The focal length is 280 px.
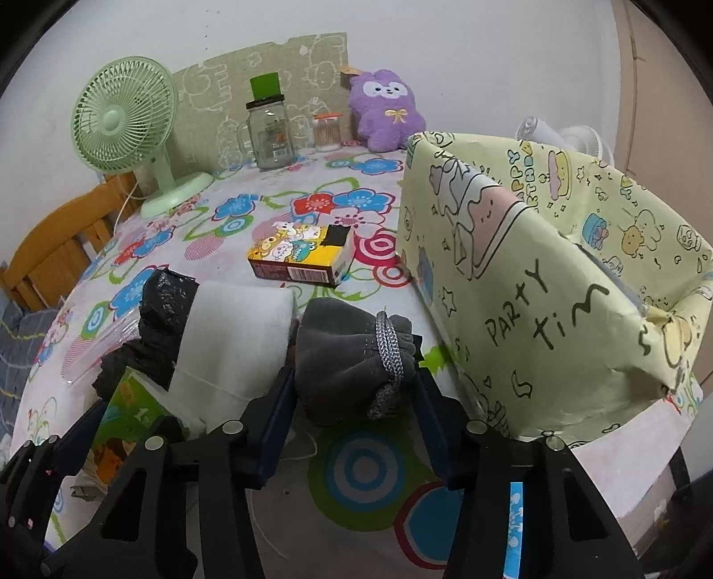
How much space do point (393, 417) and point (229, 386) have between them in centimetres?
7.8

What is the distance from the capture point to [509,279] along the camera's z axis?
0.072m

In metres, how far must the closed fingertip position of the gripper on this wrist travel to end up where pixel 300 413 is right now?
0.034

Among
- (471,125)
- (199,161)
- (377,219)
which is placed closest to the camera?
(377,219)

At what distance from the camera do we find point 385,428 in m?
0.122

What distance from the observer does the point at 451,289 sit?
116mm

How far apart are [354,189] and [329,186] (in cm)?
3.6

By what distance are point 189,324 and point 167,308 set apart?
2.9 centimetres

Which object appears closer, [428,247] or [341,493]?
[341,493]

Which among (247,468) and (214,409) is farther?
(214,409)

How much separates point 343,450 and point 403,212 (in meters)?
0.140

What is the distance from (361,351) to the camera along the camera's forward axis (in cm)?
11.3

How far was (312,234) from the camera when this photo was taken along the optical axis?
0.206 metres

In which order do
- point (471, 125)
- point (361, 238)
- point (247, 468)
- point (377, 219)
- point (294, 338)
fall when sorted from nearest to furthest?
1. point (247, 468)
2. point (294, 338)
3. point (361, 238)
4. point (377, 219)
5. point (471, 125)

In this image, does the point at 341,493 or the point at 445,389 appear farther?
the point at 445,389

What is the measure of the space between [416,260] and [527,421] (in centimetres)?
11.3

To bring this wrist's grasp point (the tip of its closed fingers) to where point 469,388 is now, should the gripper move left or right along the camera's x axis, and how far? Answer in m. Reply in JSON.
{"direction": "right", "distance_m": 0.052}

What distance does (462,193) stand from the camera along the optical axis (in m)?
0.088

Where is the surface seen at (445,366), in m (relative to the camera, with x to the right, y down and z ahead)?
(0.050, 0.033, 0.142)

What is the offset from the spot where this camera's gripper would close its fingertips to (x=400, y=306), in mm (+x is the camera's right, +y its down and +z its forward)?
(29, -36, 47)

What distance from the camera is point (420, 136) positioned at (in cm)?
12.0

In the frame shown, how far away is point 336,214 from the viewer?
276mm

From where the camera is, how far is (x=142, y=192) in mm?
502

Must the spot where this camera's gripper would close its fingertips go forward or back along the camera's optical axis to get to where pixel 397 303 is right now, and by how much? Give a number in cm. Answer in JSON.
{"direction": "forward", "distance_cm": 4.9}

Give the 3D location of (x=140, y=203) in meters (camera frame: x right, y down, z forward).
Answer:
(-0.533, -0.254, 0.496)

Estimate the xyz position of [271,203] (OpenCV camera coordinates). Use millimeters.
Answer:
(-105, -129, 321)

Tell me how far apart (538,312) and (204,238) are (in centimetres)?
32.5
